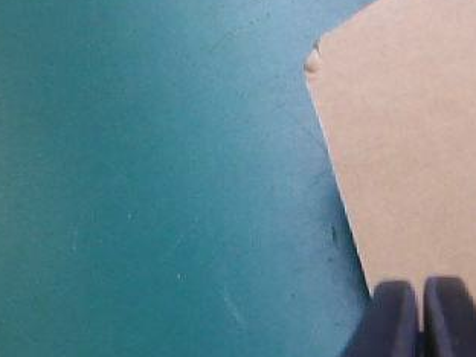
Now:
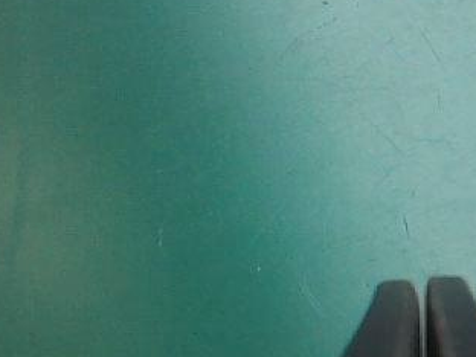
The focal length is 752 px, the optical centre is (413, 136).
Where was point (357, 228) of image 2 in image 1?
[284, 235]
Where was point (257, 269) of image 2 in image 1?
[177, 276]
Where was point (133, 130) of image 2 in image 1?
[49, 124]
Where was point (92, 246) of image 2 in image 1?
[1, 248]
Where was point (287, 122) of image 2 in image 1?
[215, 122]
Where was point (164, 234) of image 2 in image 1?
[79, 237]
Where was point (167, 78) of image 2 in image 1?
[87, 70]
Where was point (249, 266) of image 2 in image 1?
[169, 273]
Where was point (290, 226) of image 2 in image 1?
[214, 232]
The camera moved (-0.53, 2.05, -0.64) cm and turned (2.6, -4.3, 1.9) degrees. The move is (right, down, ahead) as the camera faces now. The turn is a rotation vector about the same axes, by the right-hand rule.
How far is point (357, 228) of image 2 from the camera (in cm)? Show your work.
Same point in image 1: (284, 235)
Lens distortion: small
Without the rotation = (284, 235) rotated by (-2.6, 4.3, -1.9) degrees = (345, 272)
Parallax in y = 272 − 228 = 44 px
Pixels from centre = 272 − 136 = 136 px
Depth = (focal length × move down − pixels from centre × move ahead) / parallax = (752 × 2.05 − 136 × (-0.64)) / 44 = (1541.6 − (-87.04)) / 44 = 1628.64 / 44 = 37.0 cm
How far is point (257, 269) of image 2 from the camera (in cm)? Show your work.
Same point in image 1: (177, 276)
Lens distortion: small
Without the rotation = (177, 276) rotated by (-2.6, 4.3, -1.9) degrees = (241, 315)
Parallax in y = 315 − 269 = 46 px
Pixels from centre = 315 − 136 = 179 px
Depth = (focal length × move down − pixels from centre × move ahead) / parallax = (752 × 2.05 − 179 × (-0.64)) / 46 = (1541.6 − (-114.56)) / 46 = 1656.16 / 46 = 36.0 cm
